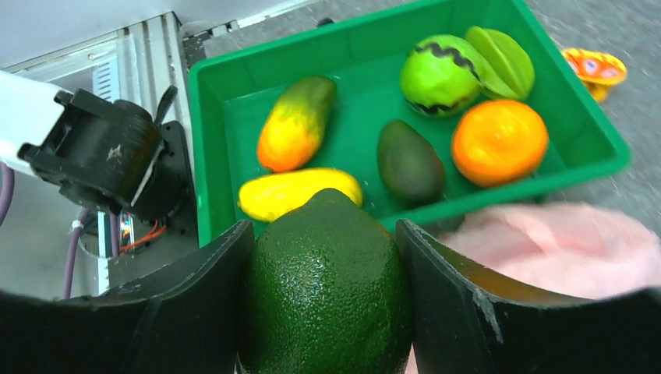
**Depth of the spot at pixel [531, 195] from the viewer, in cm?**
27.2 cm

**Camera-to-spot at pixel [430, 157] range, in cm?**
30.4 cm

**Is the spot at pixel [400, 209] farther from the camera than the spot at pixel [493, 213]?**
Yes

